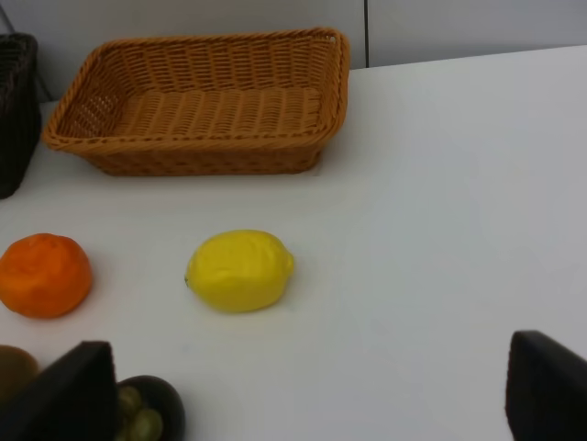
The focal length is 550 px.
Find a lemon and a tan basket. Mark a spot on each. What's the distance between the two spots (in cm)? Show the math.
Lemon: at (241, 270), depth ~ 42.1 cm
Tan basket: at (193, 147), depth ~ 49.9 cm
Gap in the image plane ~ 11.6 cm
Depth gap = 49.9 - 42.1 = 7.8 cm
Total distance = sqrt(gap in the image plane**2 + depth gap**2) = sqrt(11.6**2 + 7.8**2) = 14.0 cm
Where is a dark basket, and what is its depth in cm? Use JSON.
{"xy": [16, 101], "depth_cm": 57.2}
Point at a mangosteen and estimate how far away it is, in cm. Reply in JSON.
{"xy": [147, 409], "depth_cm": 35.2}
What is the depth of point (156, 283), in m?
0.48
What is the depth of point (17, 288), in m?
0.43
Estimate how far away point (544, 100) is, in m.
0.58
